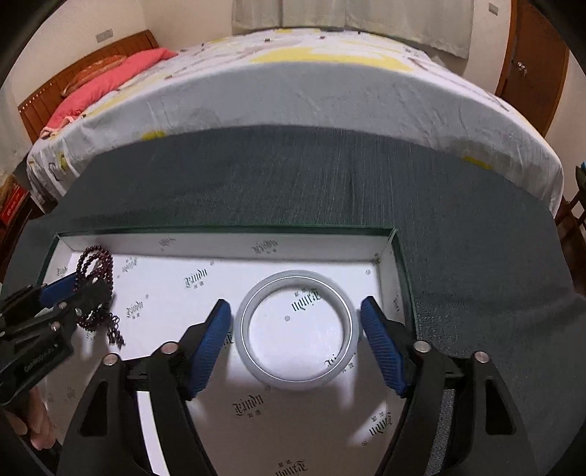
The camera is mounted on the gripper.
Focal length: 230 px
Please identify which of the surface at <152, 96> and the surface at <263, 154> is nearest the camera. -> Should be the surface at <263, 154>.
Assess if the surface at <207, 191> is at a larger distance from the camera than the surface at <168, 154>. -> No.
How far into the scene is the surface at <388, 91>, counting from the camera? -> 226 millimeters, roughly.
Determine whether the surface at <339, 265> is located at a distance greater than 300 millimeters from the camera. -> No.
